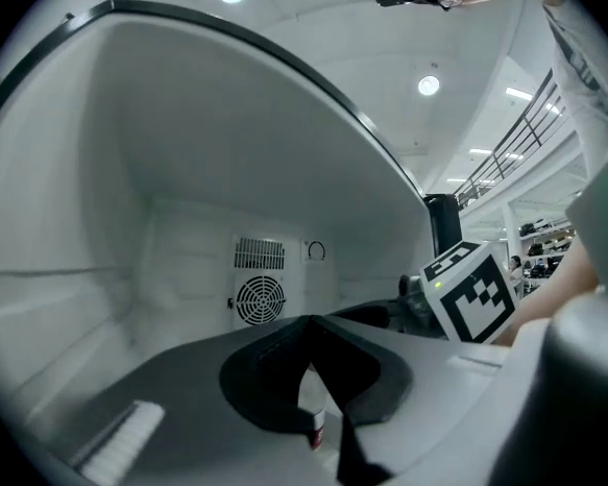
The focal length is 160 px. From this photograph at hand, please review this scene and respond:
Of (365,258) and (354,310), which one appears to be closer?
(354,310)

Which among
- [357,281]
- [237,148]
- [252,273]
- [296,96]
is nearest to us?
[296,96]

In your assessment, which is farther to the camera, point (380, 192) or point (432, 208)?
point (432, 208)

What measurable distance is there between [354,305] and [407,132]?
570.7 cm

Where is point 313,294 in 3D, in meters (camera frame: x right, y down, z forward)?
(0.019, 0.105, 0.311)

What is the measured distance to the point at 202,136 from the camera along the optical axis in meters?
0.09

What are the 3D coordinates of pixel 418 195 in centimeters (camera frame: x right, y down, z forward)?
(15.8, -6.5, 18.2)

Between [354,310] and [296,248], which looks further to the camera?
[296,248]

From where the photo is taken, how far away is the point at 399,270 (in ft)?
0.82

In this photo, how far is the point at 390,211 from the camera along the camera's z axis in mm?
221

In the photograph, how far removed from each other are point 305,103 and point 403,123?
551.6 centimetres

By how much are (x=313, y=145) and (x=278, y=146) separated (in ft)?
0.09

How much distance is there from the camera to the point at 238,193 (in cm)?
18.3

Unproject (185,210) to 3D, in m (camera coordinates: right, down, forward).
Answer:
(-0.167, -0.045, 0.190)

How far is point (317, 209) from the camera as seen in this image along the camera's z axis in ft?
0.75

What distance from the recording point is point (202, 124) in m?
0.08

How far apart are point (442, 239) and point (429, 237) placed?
0.03 meters

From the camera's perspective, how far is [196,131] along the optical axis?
8.6 cm

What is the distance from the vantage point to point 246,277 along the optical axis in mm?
233

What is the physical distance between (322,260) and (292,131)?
10.77 inches

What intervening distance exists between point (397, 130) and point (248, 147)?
5.66 metres

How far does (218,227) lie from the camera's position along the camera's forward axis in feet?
0.72

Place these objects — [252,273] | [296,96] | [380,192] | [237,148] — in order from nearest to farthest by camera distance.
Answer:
[296,96] < [237,148] < [380,192] < [252,273]
